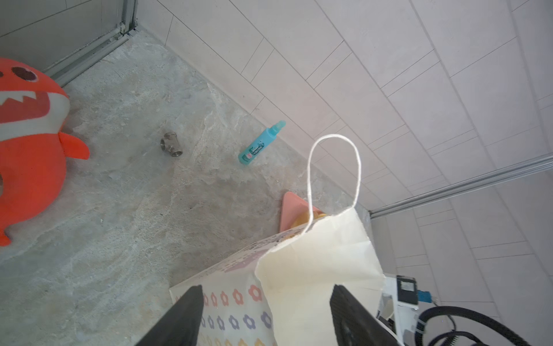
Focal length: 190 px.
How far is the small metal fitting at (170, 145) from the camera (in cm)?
39.6
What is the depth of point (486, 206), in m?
0.749
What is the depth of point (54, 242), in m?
0.272
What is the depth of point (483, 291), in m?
0.642
